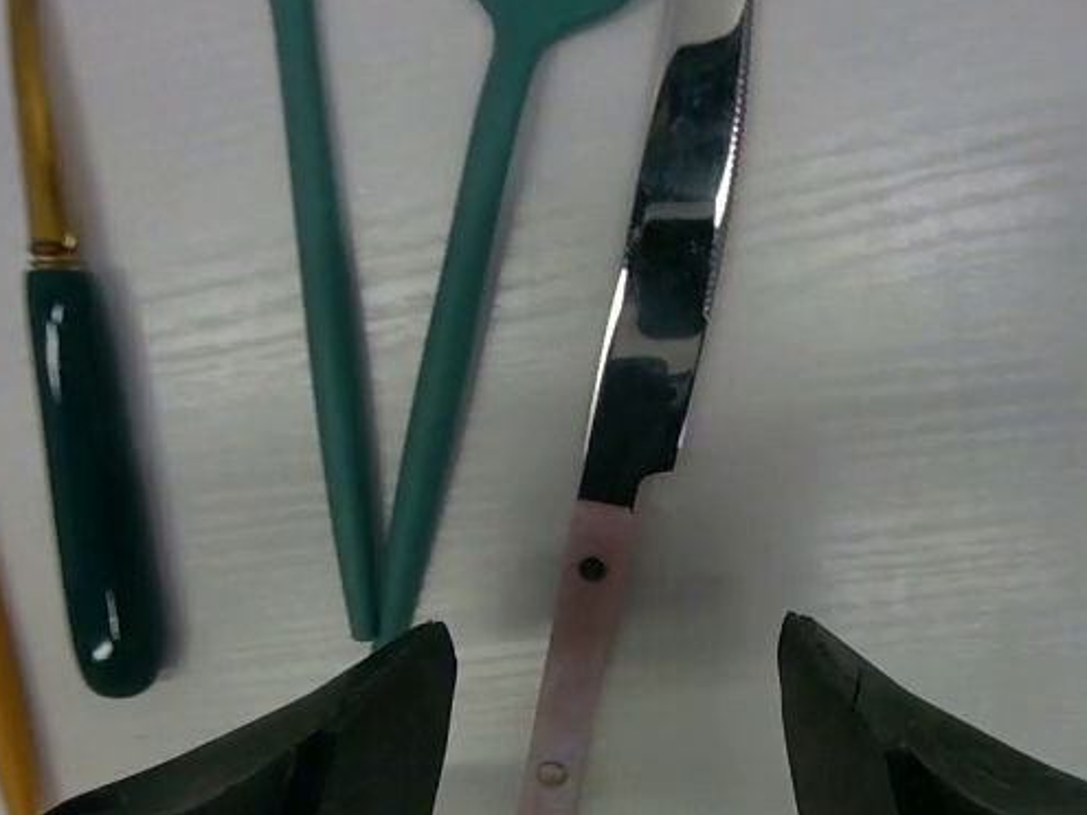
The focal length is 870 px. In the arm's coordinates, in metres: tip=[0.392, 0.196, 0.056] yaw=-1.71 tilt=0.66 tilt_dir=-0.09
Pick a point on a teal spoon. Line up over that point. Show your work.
Teal spoon: pixel (532, 23)
Going straight down, the gripper lands at: (625, 590)
Gap right in the image ≈ -0.014 m
Gap up in the image ≈ 0.104 m
Image right, in the arm's axes = (cos(yaw), sin(yaw)) = (cos(-1.71), sin(-1.71)) = (-0.139, -0.990)
Image up, in the arm's axes = (-sin(yaw), cos(yaw)) = (0.990, -0.139)
Move = gap right × image right + gap up × image up = -0.014 × (-0.139, -0.990) + 0.104 × (0.990, -0.139) = (0.105, -0.001) m
Goal = tip + move = (0.392, 0.196) + (0.105, -0.001) = (0.497, 0.195) m
Length of the move = √(0.105² + (-0.001)²) = 0.105 m
Lined up before the move (within 0.02 m)? 0.105 ≥ 0.02, so no
